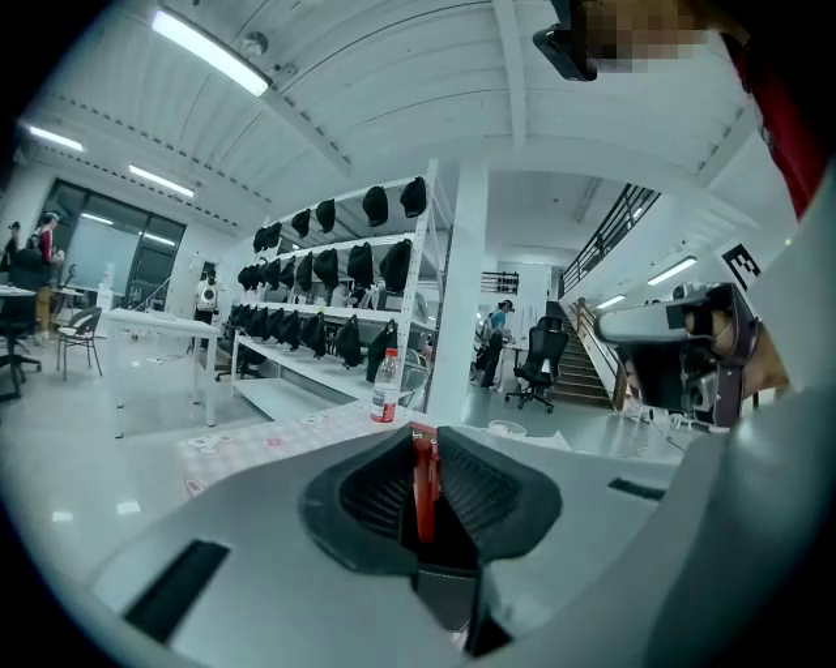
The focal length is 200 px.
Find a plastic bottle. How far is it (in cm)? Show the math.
Pixel: (384, 395)
Edge pixels: (383, 422), (388, 349)
Size in the image = √((388 − 383)² + (422 − 349)²) = 73 px
Real size ≈ 19.0 cm
Depth = focal length × real size / size in the image = 200 × 19.0 / 73 = 52.1 cm
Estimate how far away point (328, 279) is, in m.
1.094
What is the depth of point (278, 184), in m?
2.108
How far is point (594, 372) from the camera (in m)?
3.059
